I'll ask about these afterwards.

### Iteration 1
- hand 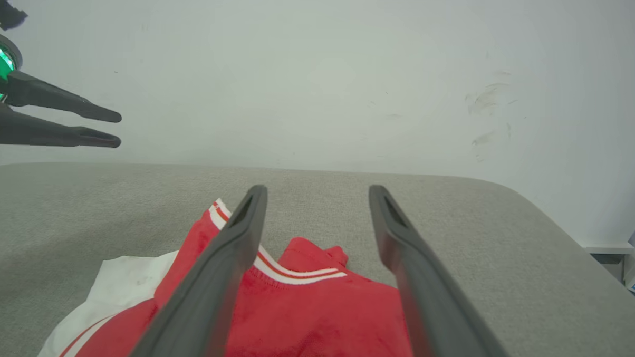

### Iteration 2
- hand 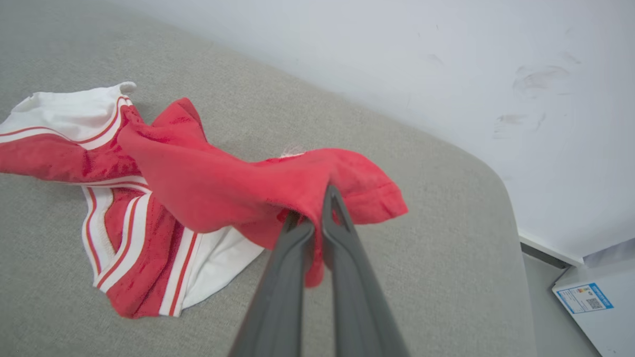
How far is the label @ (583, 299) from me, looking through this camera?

68.3 centimetres

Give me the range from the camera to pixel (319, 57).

58.3 centimetres

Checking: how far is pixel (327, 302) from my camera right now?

25.2 centimetres

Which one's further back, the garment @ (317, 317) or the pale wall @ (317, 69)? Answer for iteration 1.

the pale wall

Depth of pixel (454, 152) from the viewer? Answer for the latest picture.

46.4 centimetres

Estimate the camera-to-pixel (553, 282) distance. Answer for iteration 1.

26.0 centimetres

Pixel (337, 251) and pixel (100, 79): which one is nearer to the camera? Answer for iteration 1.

pixel (337, 251)

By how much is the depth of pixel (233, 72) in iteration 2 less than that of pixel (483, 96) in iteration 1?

12.7 centimetres

